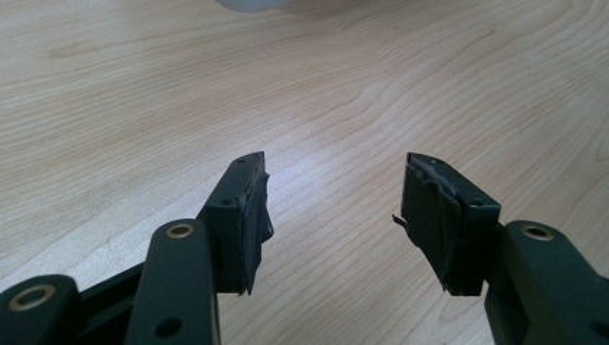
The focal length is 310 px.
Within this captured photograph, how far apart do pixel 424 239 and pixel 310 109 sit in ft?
0.381

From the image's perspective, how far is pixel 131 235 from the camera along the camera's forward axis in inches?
5.39

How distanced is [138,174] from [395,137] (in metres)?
0.145

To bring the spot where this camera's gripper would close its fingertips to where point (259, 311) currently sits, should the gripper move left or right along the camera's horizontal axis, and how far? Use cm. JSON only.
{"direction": "left", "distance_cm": 3.0}

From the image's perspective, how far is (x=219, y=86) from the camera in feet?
0.585

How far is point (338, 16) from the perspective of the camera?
226 millimetres

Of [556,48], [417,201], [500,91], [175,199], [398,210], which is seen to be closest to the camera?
[417,201]

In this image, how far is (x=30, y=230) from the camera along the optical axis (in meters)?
0.129

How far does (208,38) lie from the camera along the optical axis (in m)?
0.191

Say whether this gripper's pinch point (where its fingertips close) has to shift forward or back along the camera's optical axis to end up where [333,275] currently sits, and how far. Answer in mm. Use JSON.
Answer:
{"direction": "forward", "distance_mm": 38}

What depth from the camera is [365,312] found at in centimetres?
14.7

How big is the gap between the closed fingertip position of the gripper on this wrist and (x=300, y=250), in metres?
0.052

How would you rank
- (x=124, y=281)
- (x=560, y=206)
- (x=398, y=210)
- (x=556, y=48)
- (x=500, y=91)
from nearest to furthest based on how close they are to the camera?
(x=124, y=281), (x=398, y=210), (x=560, y=206), (x=500, y=91), (x=556, y=48)

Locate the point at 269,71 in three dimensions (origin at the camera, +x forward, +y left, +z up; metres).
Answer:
(0.191, 0.021, 0.062)

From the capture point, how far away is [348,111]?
0.193 metres

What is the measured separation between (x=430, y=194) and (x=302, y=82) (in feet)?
0.423

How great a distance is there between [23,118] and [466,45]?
0.957 feet

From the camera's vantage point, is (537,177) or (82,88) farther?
(537,177)

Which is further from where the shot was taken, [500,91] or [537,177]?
[500,91]

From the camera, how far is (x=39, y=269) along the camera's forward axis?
12.4cm

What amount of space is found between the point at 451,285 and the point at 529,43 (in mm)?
286

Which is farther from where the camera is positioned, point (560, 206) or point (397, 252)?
point (560, 206)

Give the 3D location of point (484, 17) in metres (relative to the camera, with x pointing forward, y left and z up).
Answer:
(0.269, -0.159, 0.134)

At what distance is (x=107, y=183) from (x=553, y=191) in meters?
0.267

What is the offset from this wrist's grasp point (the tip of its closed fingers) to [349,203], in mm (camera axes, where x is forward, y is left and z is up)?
(56, -14, -10)

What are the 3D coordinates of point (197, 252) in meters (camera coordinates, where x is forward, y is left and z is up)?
(0.064, 0.022, -0.017)

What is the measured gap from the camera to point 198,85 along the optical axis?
0.175 meters
